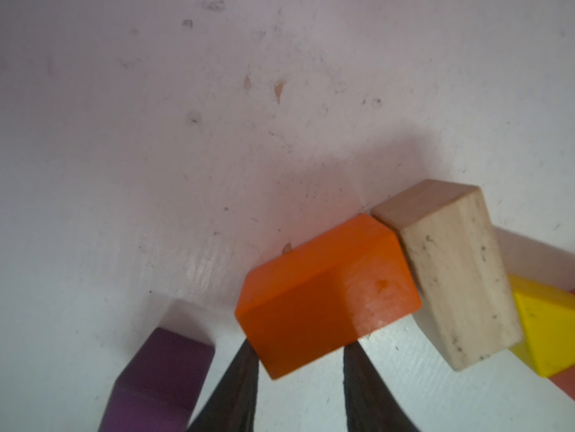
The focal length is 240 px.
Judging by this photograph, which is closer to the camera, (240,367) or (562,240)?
(240,367)

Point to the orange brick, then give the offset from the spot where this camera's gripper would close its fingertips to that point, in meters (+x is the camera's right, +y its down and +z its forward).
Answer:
(325,291), offset (0.008, -0.026, -0.015)

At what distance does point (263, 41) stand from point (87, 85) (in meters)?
0.068

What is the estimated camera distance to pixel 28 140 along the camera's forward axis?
0.318ft

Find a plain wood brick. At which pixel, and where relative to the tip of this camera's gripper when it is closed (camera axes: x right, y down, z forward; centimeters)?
[456, 277], offset (5.3, -3.0, -1.6)

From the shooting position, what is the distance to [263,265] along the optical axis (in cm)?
10.8

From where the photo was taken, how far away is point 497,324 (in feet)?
0.275

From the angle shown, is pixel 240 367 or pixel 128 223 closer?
pixel 240 367

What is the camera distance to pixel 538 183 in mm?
101

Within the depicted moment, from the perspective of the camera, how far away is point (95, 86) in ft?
0.306

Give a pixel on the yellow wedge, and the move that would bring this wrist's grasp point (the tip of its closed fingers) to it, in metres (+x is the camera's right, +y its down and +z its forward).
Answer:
[564, 332], offset (0.099, -0.008, -0.011)

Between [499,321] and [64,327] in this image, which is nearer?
[499,321]

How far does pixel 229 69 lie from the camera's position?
0.092 meters

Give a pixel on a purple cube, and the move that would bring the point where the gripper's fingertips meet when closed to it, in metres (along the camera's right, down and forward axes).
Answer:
(165, 370), offset (-0.052, 0.008, 0.002)

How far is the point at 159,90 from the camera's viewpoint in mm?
93

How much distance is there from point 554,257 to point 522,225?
0.024 metres

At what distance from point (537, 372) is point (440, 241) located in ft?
0.230

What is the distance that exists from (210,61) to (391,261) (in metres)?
0.094

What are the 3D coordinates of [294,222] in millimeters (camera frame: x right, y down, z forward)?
(3, 2, 105)

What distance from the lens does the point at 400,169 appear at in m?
0.100

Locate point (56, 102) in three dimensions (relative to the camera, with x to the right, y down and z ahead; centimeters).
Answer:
(-8.7, -4.0, 9.4)
